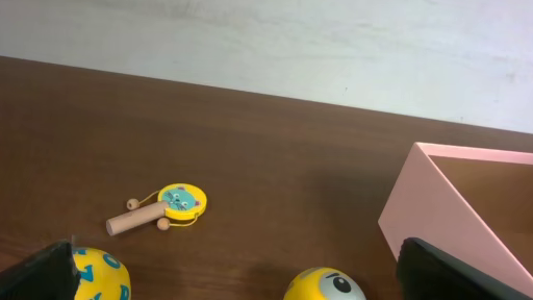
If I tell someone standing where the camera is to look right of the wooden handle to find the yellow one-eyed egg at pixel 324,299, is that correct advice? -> Yes.
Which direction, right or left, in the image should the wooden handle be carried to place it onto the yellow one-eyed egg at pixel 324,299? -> Right.
